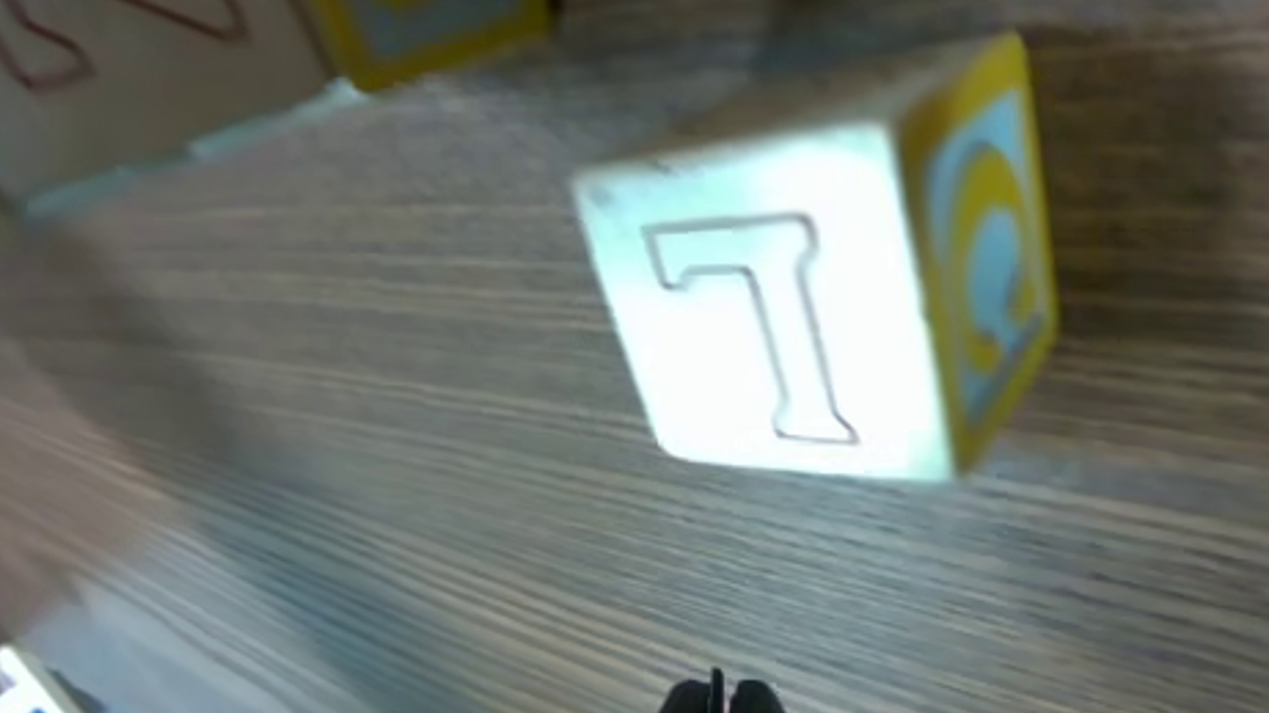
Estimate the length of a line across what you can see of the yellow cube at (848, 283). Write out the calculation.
Physical size: about 4.1 cm
Edges: (621, 335), (1048, 239)
Size in pixels = sqrt((1048 - 621)^2 + (335 - 239)^2) = 438 px
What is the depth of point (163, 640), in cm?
39.4
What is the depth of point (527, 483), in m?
0.161
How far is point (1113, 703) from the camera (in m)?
0.113
